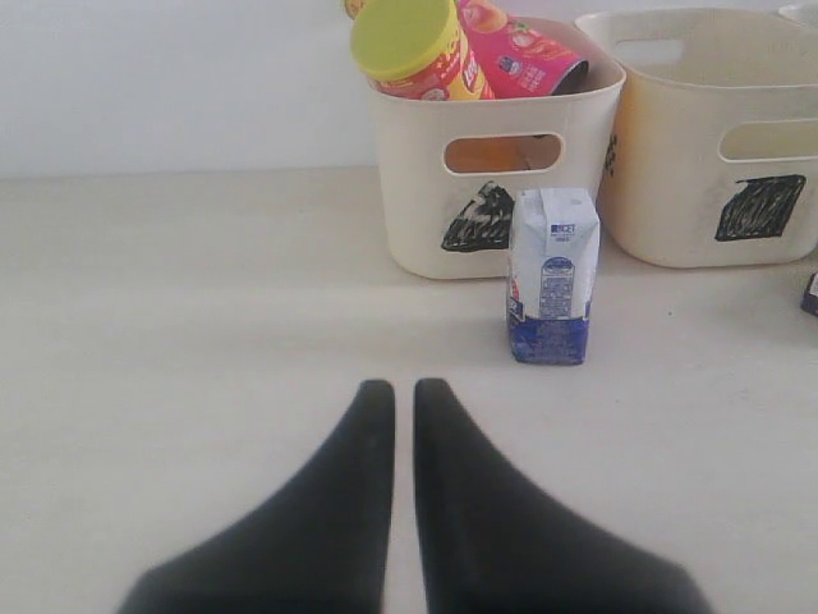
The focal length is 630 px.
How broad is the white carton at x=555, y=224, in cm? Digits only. 4.9
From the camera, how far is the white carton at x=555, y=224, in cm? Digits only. 34.6
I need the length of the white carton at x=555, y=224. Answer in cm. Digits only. 10.8
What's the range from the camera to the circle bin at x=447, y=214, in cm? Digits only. 44.7
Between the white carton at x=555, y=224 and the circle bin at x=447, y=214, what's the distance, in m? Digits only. 0.114
